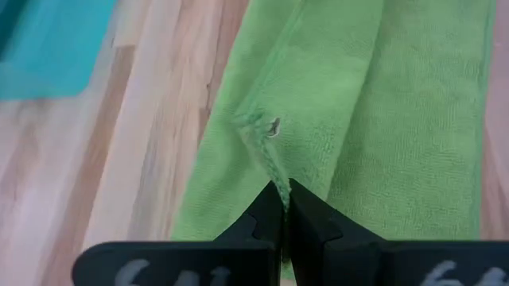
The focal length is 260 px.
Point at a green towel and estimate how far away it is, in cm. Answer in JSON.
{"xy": [361, 68], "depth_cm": 18.7}
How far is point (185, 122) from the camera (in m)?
0.234
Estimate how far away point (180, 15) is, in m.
0.285
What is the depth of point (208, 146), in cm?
19.8
